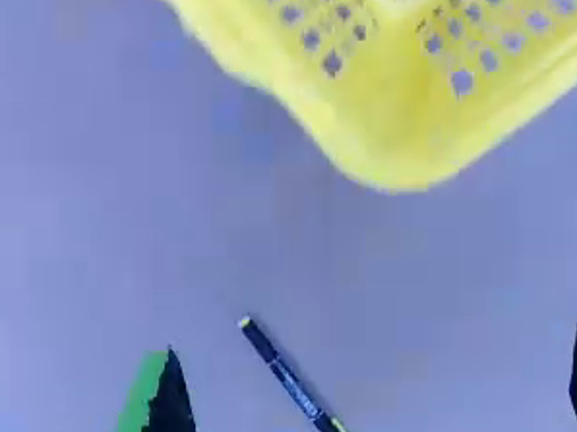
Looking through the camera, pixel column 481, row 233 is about forty-two centimetres away.
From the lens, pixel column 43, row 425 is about fifty-two centimetres away.
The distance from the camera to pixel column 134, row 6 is forty centimetres.
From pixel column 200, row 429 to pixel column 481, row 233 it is twenty-five centimetres.
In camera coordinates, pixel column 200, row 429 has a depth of fifty centimetres.
